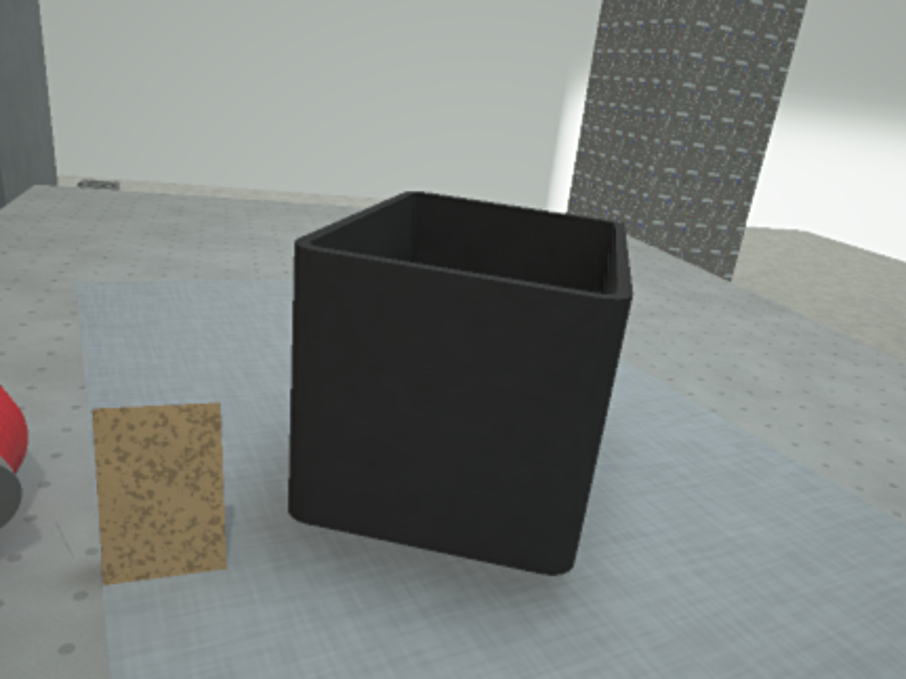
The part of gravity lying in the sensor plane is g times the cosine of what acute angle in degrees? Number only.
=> 19
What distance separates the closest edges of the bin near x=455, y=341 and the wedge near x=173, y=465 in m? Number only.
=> 0.03
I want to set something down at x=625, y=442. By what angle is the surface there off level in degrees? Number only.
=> 0
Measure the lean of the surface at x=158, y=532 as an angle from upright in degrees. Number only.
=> 15
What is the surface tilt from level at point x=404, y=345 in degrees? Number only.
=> 90
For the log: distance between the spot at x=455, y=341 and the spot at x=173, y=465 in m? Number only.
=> 0.11
